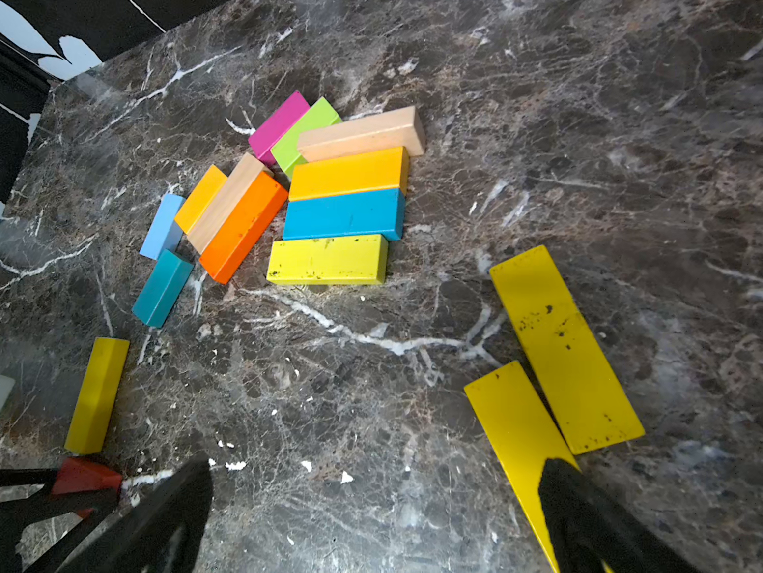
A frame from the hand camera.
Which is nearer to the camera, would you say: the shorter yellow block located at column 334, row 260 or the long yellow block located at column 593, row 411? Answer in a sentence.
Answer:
The long yellow block is the nearer one.
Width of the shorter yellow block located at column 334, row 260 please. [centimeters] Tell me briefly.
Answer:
Somewhere near 3.0 centimetres.
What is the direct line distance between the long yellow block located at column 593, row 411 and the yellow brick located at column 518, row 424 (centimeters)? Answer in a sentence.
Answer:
The distance is about 3.2 centimetres.
